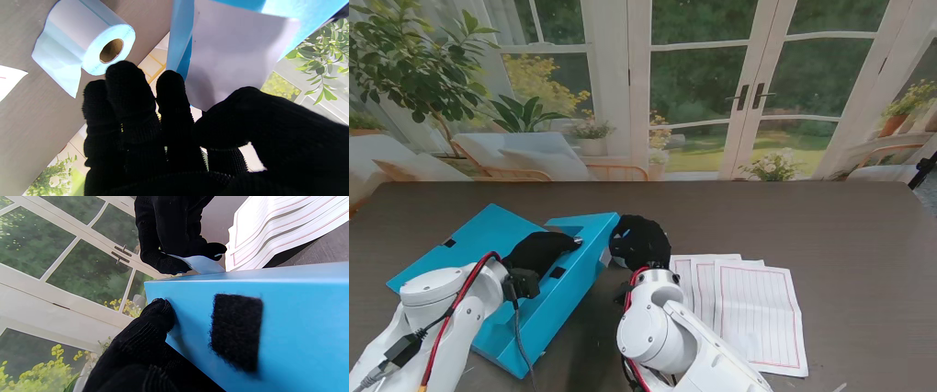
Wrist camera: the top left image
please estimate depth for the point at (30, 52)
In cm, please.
18.1 cm.
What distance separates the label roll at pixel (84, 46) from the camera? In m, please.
0.163 m.
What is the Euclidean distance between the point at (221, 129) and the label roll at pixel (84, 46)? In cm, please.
16.9 cm.
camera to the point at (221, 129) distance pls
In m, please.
0.071 m.
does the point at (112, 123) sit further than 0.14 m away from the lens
No.
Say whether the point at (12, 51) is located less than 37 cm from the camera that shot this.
Yes.
